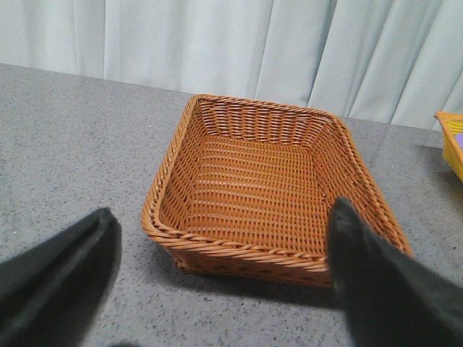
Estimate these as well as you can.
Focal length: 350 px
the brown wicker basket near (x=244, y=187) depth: 46 centimetres.
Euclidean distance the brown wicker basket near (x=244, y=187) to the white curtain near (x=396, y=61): 47 centimetres.
